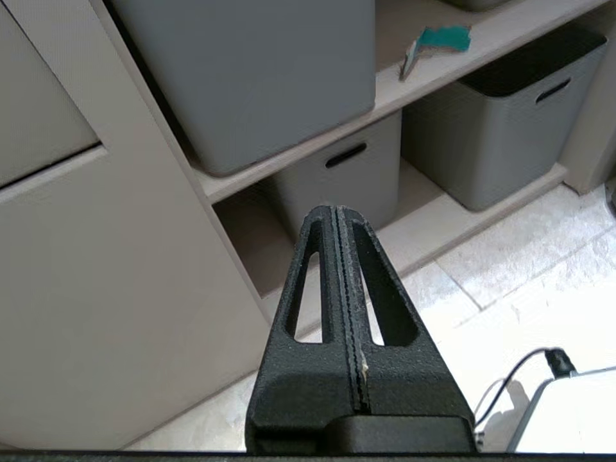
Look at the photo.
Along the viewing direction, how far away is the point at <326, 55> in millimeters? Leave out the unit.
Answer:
446
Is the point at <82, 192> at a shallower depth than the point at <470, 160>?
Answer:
yep
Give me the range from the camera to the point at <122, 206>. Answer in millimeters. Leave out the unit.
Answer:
427
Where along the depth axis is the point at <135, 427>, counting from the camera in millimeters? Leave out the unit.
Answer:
754
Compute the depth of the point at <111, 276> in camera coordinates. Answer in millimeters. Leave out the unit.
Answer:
482
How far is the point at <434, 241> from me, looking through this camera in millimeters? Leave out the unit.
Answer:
905
